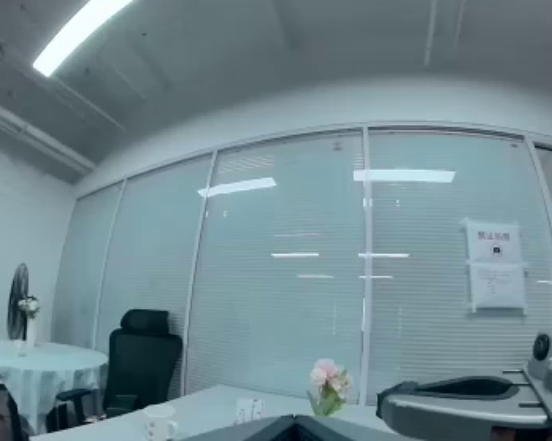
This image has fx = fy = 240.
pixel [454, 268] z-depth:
103 cm
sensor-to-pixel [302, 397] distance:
99 cm
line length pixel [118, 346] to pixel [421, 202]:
209 cm
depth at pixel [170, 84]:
272 cm
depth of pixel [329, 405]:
45 cm
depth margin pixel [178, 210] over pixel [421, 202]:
61 cm
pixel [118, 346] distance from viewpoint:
130 cm
